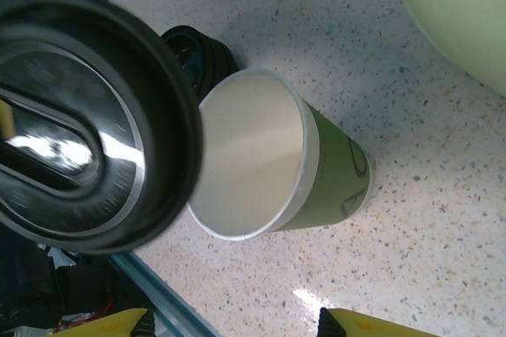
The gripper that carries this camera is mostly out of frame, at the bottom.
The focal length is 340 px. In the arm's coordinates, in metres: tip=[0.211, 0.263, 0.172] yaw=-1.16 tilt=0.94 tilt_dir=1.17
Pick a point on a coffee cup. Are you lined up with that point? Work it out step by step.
Coffee cup: pixel (290, 157)
Going straight down, the gripper lands at: (414, 286)
Error right in the image ≈ -0.075 m
Error up in the image ≈ 0.094 m
Image right, in the arm's axes = (cos(yaw), sin(yaw)) = (cos(-1.16), sin(-1.16)) = (0.399, -0.917)
Image up, in the arm's axes = (-sin(yaw), cos(yaw)) = (0.917, 0.399)
Move = error right × image right + error up × image up = -0.075 × (0.399, -0.917) + 0.094 × (0.917, 0.399) = (0.056, 0.106) m
Goal = tip + move = (0.211, 0.263) + (0.056, 0.106) = (0.267, 0.369) m
Distance to move = √(0.056² + 0.106²) = 0.120 m
Lined up (within 0.02 m)? 0.120 ≥ 0.02, so no
